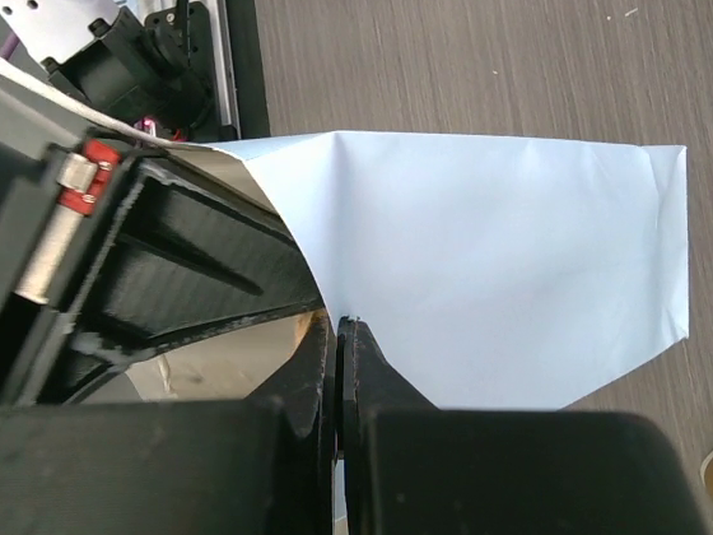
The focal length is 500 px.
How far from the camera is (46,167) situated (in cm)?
13.0

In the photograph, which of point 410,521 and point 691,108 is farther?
point 691,108

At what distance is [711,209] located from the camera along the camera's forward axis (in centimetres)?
40.5

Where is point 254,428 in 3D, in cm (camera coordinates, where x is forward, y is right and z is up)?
(3.5, -0.7, -1.1)

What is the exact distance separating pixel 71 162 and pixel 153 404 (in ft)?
0.39

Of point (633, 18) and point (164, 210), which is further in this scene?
point (633, 18)

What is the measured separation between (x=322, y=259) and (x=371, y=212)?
2.7cm

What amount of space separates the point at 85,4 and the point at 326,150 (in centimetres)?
31.1

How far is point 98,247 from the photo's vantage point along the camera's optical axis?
142 millimetres

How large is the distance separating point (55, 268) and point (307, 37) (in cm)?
41.7

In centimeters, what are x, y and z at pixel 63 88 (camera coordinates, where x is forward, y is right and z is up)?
(36.9, -22.0, 13.4)

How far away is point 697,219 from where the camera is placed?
0.41 meters

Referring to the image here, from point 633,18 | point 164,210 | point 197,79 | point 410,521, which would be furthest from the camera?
point 197,79

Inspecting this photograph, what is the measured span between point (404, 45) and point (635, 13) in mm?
197

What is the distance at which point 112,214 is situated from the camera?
0.14 metres

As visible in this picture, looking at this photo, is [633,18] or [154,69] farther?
[633,18]

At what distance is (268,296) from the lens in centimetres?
17.2

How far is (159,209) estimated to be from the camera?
0.15 metres

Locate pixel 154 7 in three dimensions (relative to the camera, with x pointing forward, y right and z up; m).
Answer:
(0.519, -0.212, 0.273)

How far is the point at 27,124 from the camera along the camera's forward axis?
54.5cm

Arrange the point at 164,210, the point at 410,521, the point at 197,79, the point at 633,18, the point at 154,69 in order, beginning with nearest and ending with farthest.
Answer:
the point at 410,521 < the point at 164,210 < the point at 154,69 < the point at 633,18 < the point at 197,79

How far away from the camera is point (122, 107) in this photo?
39.0 cm

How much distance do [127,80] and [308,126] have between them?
0.546 ft
